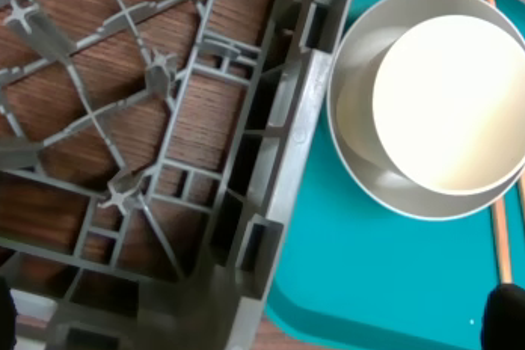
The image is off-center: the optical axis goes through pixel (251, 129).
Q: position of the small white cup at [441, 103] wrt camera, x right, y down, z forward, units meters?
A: (0.081, -0.011, 0.208)
